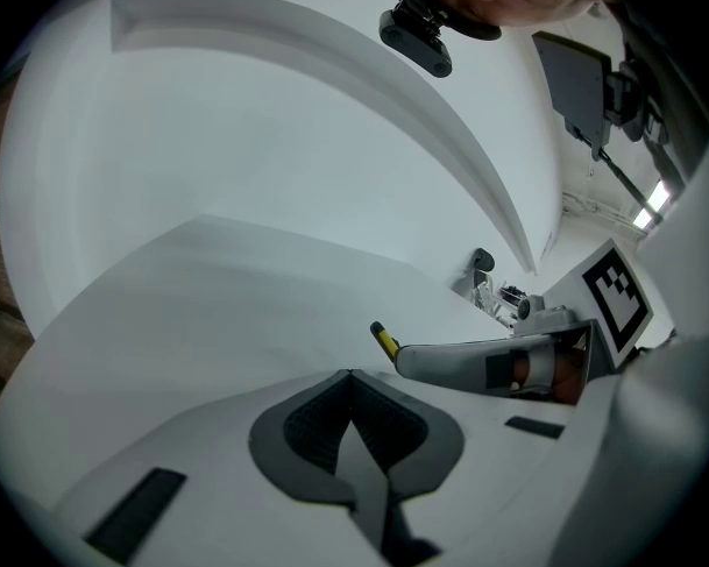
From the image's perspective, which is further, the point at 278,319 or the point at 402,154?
the point at 402,154

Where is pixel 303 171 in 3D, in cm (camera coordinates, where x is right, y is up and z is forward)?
(-17.9, 40.0, 55.1)

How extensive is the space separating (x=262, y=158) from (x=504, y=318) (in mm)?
3040

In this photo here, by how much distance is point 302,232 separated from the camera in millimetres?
652

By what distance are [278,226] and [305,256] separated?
10.23 inches

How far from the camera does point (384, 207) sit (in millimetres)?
758

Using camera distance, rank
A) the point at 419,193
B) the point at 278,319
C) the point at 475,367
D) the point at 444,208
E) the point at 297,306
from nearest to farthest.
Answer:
the point at 475,367
the point at 278,319
the point at 297,306
the point at 419,193
the point at 444,208

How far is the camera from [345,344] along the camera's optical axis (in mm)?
220

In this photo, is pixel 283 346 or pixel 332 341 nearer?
pixel 283 346

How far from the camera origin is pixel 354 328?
25.8 centimetres

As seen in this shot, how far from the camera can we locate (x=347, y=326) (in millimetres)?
255

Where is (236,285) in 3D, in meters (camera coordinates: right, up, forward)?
(-0.174, -0.003, 0.230)

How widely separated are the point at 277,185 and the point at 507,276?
2.618 metres

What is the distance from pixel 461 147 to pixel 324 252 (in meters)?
0.950

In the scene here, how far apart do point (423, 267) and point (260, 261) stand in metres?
0.958

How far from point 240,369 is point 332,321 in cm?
14.1

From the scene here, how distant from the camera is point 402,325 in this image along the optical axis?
0.321 meters

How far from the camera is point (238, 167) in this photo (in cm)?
44.7

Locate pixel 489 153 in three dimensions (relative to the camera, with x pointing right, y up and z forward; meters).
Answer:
(0.727, 0.698, 0.682)

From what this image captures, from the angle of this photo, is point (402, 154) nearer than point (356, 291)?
No

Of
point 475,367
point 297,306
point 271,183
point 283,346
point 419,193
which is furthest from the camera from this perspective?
point 419,193

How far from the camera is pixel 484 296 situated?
117.8 cm

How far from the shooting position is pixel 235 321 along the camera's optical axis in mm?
175
